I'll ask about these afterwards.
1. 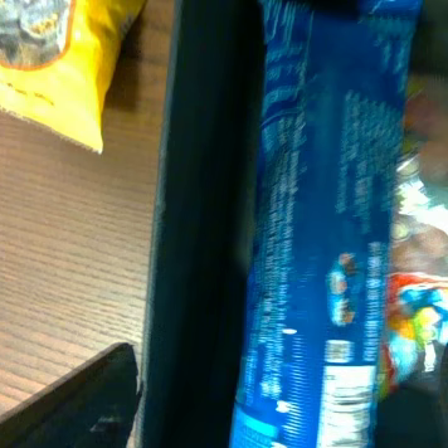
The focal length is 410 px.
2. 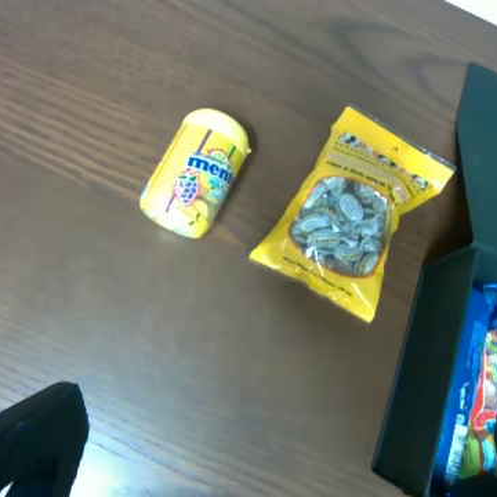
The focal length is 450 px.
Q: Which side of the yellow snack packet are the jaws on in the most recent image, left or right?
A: Left
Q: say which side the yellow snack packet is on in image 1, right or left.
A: Left
